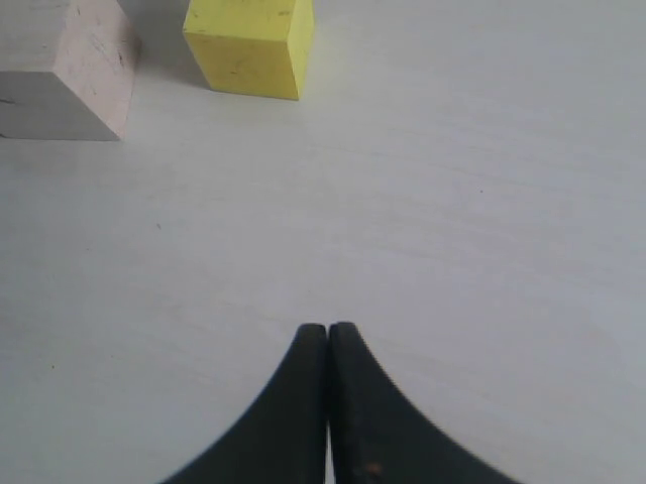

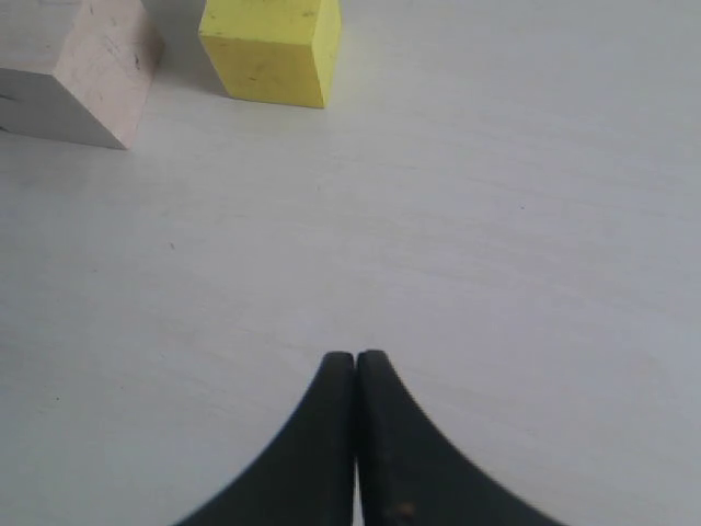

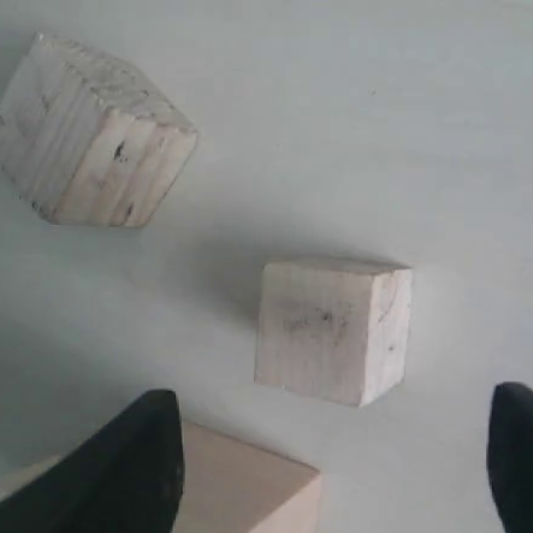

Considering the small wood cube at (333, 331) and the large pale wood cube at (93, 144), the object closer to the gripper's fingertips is the small wood cube.
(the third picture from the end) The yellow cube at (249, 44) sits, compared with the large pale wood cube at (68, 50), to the right in the photo.
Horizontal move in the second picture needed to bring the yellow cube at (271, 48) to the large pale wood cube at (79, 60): left.
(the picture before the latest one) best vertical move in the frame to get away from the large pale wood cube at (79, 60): down
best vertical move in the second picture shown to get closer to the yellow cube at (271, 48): up
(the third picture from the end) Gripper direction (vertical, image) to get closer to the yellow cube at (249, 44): up.
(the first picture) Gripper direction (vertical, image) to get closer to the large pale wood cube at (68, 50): up.
